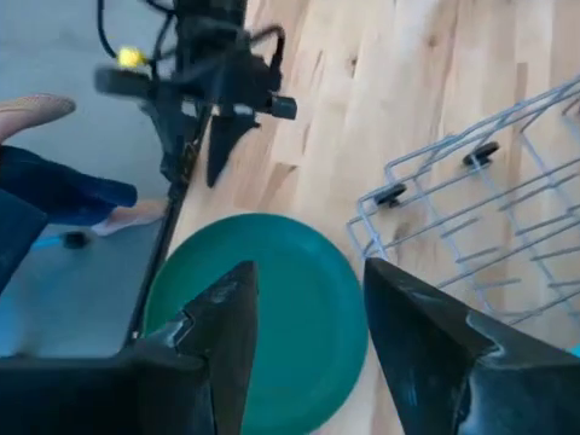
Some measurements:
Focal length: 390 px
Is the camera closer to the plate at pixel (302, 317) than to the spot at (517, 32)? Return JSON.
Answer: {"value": true}
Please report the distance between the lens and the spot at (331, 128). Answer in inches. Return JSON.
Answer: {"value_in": 21}
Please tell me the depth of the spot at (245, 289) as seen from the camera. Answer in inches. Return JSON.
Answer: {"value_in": 3}
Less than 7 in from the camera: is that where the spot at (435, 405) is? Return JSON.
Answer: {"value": true}
